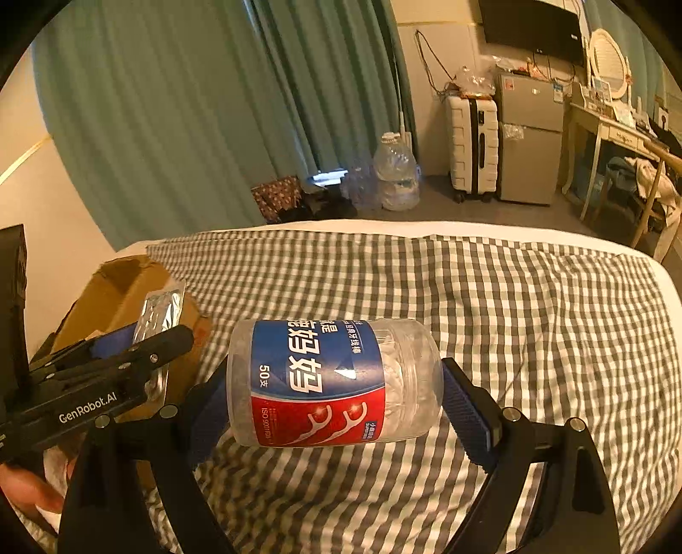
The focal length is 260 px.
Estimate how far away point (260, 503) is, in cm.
18.2
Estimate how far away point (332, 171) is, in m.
2.029
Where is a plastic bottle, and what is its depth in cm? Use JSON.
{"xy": [365, 382], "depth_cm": 9.6}
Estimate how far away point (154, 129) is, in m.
0.748
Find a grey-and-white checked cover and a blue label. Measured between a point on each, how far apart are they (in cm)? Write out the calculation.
Grey-and-white checked cover: at (564, 331), depth ≈ 20.6 cm
Blue label: at (299, 360), depth ≈ 9.6 cm
Difference in the image plane ≈ 26.1 cm
Depth difference = 20.6 - 9.6 = 11.0 cm
Distance = √(difference in the image plane² + depth difference²) = √(26.1² + 11.0²) = 28.3 cm
